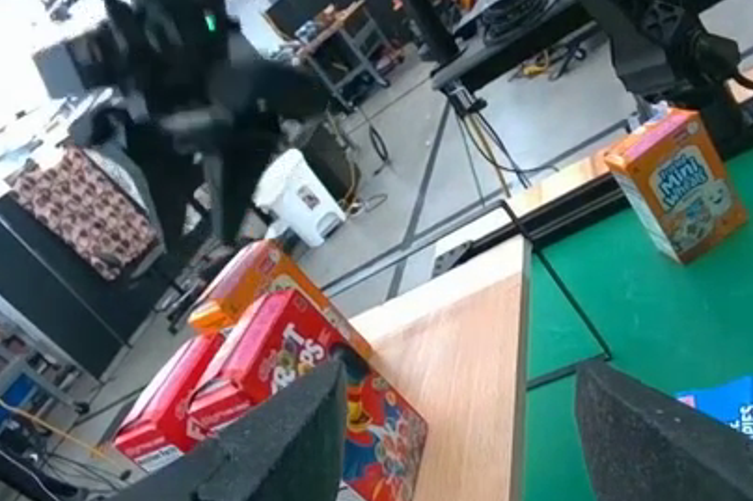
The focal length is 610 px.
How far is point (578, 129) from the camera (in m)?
3.146
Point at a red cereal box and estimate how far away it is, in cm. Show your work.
Pixel: (161, 434)
Edges: (139, 465), (222, 339)
Apparent size = sqrt((222 - 139)^2 + (465 - 339)^2) = 151 px
True size ≈ 7.9 cm
Depth = focal length * true size / apparent size = 610 * 7.9 / 151 = 31.9 cm
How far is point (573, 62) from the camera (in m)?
3.936
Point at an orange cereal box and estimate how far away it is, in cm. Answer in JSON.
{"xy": [263, 272], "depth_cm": 41.4}
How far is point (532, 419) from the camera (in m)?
0.531
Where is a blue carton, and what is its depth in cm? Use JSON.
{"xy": [735, 403], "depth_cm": 27.2}
